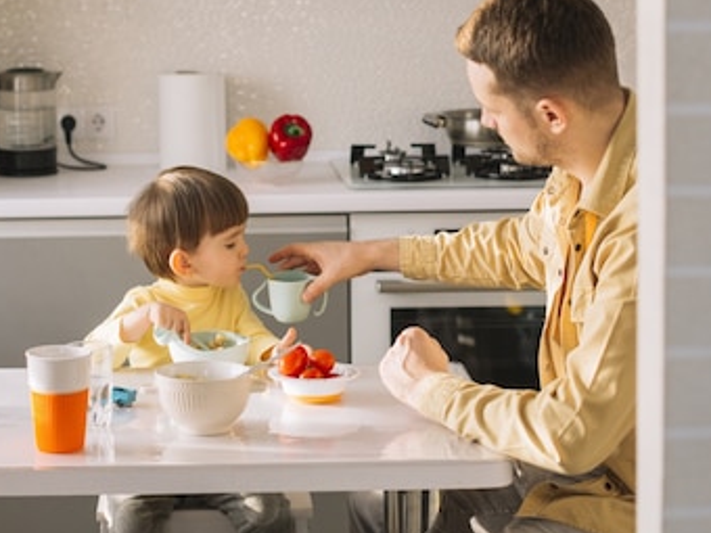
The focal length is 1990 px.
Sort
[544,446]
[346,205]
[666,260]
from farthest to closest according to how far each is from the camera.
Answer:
[346,205]
[544,446]
[666,260]

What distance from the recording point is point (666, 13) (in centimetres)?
187

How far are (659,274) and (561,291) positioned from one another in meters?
0.98

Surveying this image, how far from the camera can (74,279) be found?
416 centimetres

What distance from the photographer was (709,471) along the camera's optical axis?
1.93 meters

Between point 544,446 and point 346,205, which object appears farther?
point 346,205

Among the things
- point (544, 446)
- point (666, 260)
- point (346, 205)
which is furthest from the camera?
point (346, 205)

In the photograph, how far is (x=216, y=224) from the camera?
10.6ft

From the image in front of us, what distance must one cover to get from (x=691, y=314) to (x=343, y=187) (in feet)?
7.90

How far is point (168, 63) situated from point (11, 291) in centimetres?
84

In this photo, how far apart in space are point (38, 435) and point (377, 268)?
3.08 feet

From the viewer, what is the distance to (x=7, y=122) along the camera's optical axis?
177 inches

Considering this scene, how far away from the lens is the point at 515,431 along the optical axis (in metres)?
2.56

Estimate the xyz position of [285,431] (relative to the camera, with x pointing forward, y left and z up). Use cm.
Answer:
(269, 9, -22)

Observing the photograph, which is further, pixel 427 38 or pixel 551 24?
pixel 427 38

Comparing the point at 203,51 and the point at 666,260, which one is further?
the point at 203,51

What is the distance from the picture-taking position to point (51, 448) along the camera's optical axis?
2.56 m

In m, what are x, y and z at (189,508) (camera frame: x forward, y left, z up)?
(3.11, 0.26, -0.38)

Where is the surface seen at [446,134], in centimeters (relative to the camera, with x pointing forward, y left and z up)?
(472, -22, 31)

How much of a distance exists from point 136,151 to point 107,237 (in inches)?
25.2

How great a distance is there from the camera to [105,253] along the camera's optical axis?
416 centimetres

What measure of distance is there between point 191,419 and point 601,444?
1.78 ft

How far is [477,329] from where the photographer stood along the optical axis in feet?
13.9
